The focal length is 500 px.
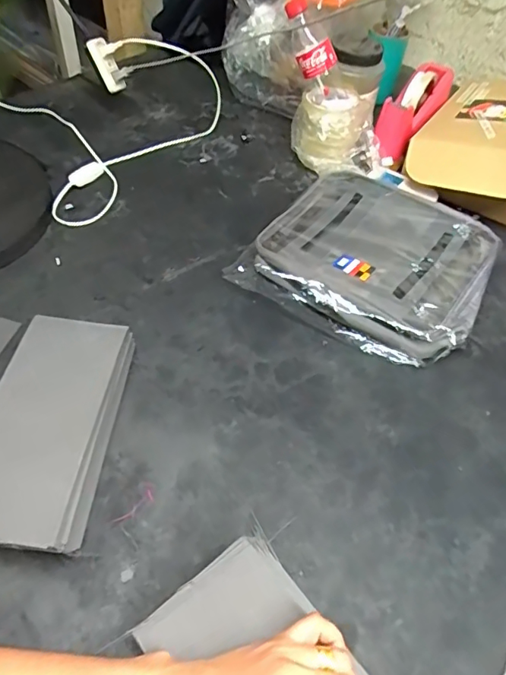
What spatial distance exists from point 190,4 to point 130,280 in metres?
0.59

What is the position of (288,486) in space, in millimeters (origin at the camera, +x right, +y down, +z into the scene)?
(34, 142, 474)

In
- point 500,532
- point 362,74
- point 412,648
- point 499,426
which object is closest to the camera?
point 412,648

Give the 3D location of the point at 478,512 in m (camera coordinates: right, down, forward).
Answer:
(0.214, 0.166, 0.470)

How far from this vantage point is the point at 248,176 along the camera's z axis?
0.79 meters

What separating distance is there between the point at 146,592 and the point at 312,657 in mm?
158

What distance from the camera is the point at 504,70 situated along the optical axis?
3.297ft

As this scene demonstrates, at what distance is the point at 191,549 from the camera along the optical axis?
1.421 ft

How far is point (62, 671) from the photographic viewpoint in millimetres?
309

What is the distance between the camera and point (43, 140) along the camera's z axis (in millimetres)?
818

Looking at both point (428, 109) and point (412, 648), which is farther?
point (428, 109)

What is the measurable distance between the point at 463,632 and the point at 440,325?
11.78 inches

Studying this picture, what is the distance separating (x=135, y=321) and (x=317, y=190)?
1.058 ft

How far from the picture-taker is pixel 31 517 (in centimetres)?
39.2

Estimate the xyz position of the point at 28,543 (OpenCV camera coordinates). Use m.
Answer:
(-0.174, 0.160, 0.384)

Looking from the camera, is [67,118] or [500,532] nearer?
[500,532]

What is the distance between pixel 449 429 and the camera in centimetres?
52.4

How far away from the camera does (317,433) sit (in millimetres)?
512

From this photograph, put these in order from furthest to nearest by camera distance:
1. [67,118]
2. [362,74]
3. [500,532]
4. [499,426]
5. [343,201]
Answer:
[67,118] → [362,74] → [343,201] → [499,426] → [500,532]

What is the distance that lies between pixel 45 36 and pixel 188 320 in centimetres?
153.8

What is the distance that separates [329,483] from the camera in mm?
476

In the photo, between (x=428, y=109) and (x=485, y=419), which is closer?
(x=485, y=419)

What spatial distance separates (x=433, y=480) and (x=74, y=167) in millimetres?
660
